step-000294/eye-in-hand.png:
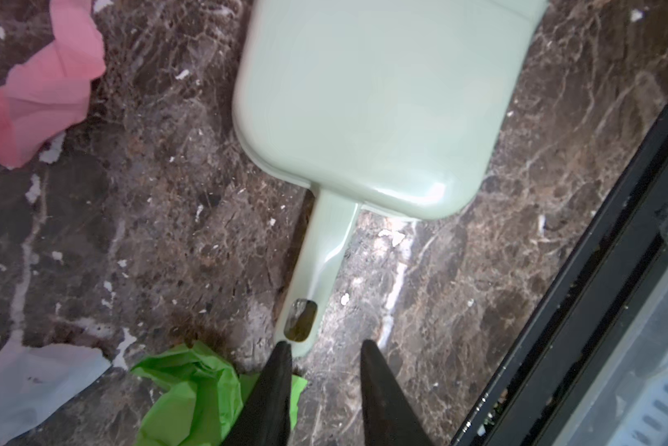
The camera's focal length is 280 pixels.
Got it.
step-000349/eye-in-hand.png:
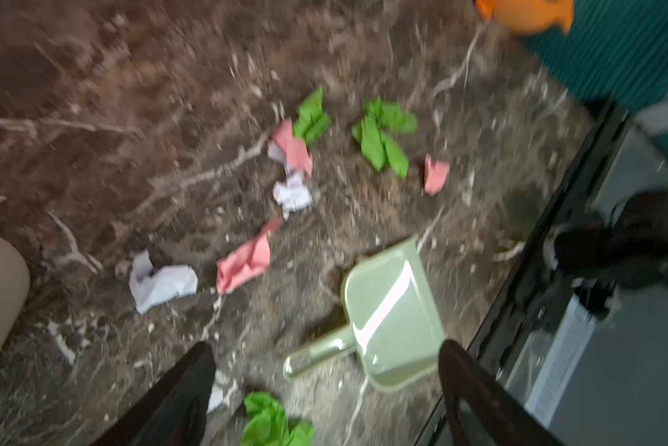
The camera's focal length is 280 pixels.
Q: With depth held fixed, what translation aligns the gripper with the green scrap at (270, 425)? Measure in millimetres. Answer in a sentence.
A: Aligning the claw with the green scrap at (270, 425) in the gripper's own frame takes 45 millimeters left and 191 millimeters down.
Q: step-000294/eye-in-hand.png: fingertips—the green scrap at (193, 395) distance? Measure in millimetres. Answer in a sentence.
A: The distance from the fingertips to the green scrap at (193, 395) is 63 millimeters.
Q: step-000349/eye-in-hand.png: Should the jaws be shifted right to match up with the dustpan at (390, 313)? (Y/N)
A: Y
